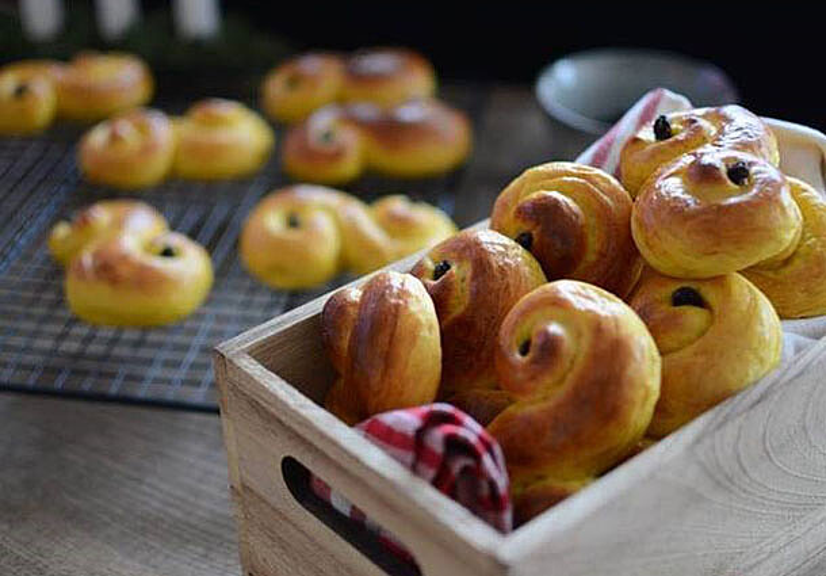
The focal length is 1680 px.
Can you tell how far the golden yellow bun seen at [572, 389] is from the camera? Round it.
Approximately 27 in.
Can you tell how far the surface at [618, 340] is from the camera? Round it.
Approximately 26 in.
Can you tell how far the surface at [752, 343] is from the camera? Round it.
Approximately 28 in.
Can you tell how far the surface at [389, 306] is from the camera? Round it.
Approximately 28 in.
